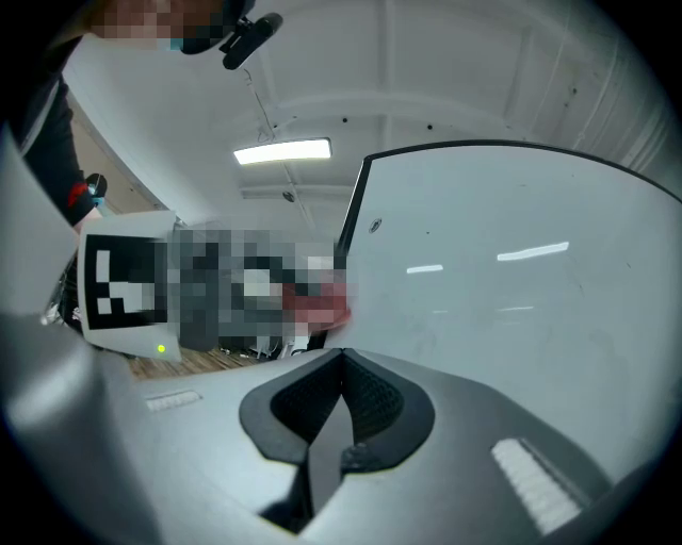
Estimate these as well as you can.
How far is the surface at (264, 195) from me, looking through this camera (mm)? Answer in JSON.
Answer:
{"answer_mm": 2951}
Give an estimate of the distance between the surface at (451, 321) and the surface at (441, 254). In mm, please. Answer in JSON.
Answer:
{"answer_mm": 73}
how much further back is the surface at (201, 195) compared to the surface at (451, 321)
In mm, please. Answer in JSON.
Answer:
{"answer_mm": 2104}
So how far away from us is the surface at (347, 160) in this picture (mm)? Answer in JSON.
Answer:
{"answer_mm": 2191}
